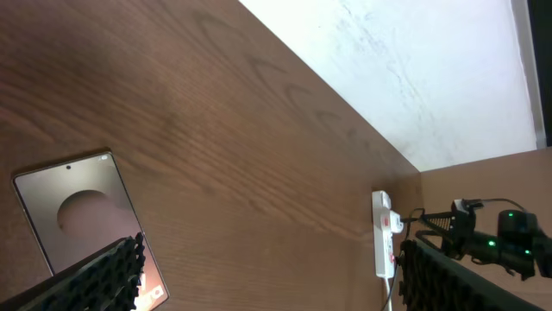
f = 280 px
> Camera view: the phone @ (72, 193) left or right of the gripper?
Left
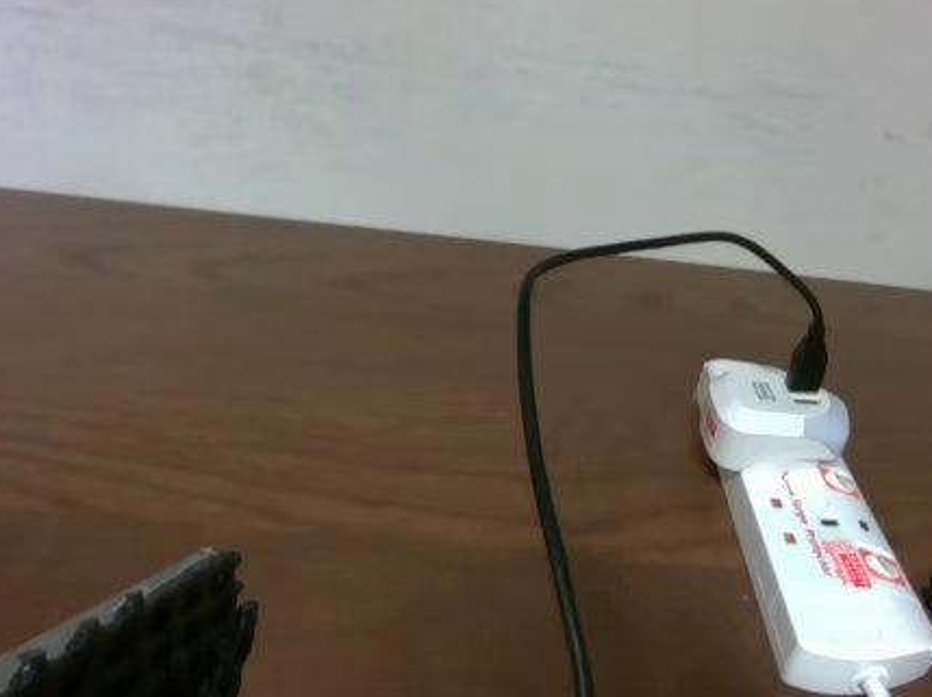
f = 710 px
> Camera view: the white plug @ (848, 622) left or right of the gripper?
Right
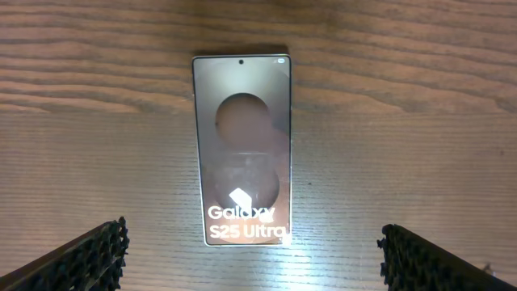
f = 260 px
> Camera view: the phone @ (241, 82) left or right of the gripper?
Left
